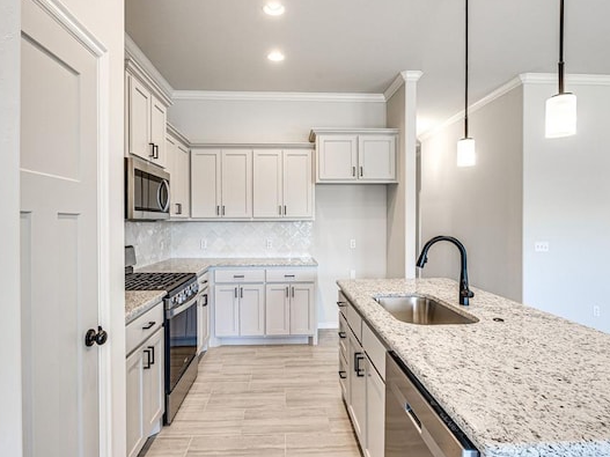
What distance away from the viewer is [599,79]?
13.3ft

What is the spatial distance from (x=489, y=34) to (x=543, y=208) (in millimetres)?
2049

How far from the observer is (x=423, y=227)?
6977 millimetres

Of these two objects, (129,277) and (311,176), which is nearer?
(129,277)

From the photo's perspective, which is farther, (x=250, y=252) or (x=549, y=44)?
(x=250, y=252)

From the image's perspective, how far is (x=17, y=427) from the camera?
577 mm

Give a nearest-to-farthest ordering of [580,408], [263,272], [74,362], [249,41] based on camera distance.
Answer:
1. [580,408]
2. [74,362]
3. [249,41]
4. [263,272]

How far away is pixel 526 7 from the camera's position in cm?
274

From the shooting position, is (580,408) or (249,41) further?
(249,41)

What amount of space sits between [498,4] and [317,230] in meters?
2.85

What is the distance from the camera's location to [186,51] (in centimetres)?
334

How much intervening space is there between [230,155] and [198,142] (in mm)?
394

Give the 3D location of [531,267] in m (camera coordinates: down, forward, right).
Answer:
(0.44, 4.06, 2.55)

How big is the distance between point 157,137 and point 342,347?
90.0 inches

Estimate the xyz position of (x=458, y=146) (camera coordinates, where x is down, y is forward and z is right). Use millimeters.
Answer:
(-553, 2407, 1031)

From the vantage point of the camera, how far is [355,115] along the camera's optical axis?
180 inches

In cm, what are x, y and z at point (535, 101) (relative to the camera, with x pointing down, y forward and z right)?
(-142, 402, 257)

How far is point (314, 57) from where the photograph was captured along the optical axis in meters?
3.49

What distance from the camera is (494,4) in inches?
106

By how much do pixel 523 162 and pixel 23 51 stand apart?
4.46 meters

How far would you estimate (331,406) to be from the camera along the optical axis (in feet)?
8.80

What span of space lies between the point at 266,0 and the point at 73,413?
8.95ft

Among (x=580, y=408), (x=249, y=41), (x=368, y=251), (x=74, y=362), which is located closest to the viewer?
(x=580, y=408)
